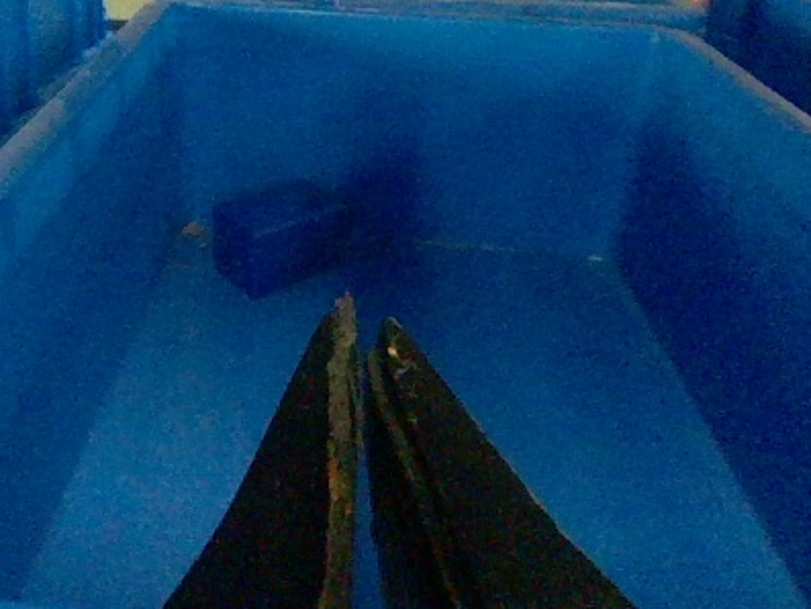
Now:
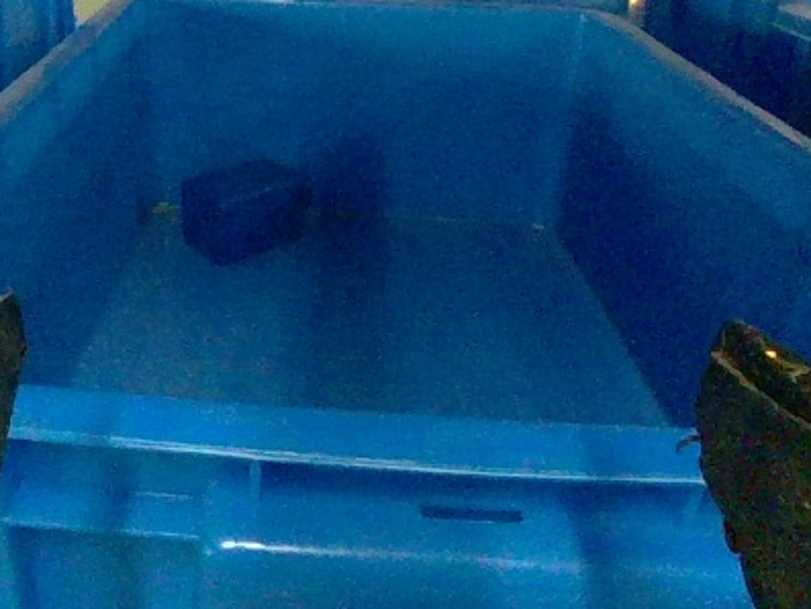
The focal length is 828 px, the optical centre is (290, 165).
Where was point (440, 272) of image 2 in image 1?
[489, 312]
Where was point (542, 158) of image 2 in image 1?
[603, 187]
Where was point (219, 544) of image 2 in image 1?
out of view
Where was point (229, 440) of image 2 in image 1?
out of view
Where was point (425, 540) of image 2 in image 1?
out of view
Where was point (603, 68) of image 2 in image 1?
[678, 96]
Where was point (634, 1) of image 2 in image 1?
[699, 6]
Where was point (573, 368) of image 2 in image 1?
[639, 434]
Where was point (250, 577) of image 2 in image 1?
out of view
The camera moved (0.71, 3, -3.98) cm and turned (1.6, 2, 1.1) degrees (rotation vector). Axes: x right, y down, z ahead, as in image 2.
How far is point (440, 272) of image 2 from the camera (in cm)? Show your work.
Same point in image 1: (489, 312)
Lens distortion: small
Corrected for the turn = (489, 312) rotated by (-1.6, -2, -1.1) degrees = (463, 331)
Disparity in y = 331 - 272 = 59 px
Pixels from centre = 331 - 165 = 166 px
Depth = (focal length * move down - pixels from centre * move ahead) / disparity = (828 * 3 - 166 * (-3.98)) / 59 = (2484 - (-660.68)) / 59 = 3144.68 / 59 = 53.3 cm
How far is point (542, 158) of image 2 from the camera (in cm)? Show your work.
Same point in image 1: (603, 187)
Lens distortion: small
Corrected for the turn = (603, 187) rotated by (-1.6, -2, -1.1) degrees = (571, 204)
Disparity in y = 204 - 158 = 46 px
Pixels from centre = 204 - 165 = 39 px
Depth = (focal length * move down - pixels from centre * move ahead) / disparity = (828 * 3 - 39 * (-3.98)) / 46 = (2484 - (-155.22)) / 46 = 2639.22 / 46 = 57.4 cm
